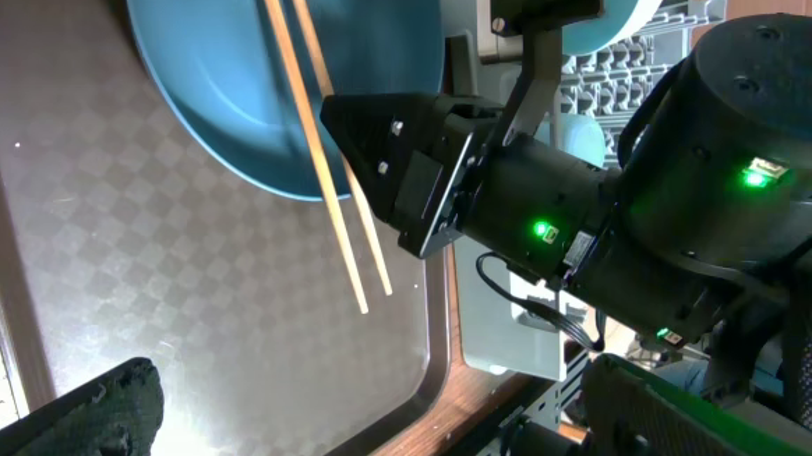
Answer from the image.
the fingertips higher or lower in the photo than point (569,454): higher
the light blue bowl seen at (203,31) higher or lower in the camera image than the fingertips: higher
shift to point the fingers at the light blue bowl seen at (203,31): left: 9 cm, up: 6 cm
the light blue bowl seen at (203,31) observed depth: 25 cm
